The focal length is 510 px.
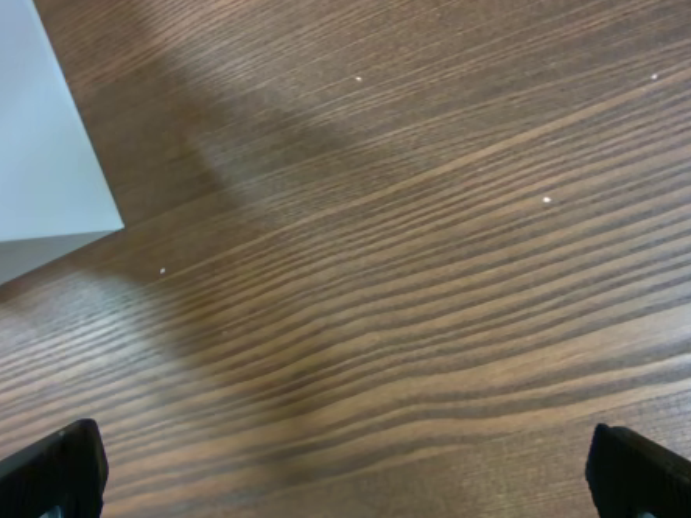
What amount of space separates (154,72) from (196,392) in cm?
19.3

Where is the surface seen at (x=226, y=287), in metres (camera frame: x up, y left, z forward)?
(-0.017, 0.070, 0.300)

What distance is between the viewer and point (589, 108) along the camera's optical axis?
24.0cm

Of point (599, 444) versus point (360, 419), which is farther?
point (360, 419)

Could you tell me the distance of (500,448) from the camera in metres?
0.272

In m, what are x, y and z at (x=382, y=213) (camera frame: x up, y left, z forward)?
(0.024, -0.020, 0.272)

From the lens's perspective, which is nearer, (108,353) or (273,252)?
(273,252)

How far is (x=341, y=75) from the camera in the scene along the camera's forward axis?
0.267 m

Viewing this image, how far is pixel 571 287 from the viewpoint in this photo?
25.3 centimetres

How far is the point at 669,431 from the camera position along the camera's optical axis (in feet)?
0.820

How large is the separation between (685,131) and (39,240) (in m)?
0.318

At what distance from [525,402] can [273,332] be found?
0.477ft

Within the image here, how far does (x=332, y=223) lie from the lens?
279 mm

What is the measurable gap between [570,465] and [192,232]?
24.8 cm

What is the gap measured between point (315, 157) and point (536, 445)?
0.196m

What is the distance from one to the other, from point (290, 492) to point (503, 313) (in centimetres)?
16.9

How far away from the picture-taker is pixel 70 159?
289 mm

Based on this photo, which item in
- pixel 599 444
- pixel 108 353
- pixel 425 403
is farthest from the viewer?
pixel 108 353

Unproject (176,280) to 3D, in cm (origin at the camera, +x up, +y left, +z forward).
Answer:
(-1.3, 10.2, 30.8)

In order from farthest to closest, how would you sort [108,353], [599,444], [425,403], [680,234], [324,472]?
1. [108,353]
2. [324,472]
3. [425,403]
4. [680,234]
5. [599,444]

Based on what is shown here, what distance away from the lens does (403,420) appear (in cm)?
28.4

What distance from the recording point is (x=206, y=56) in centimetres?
28.5

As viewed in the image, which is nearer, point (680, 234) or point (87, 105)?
point (680, 234)
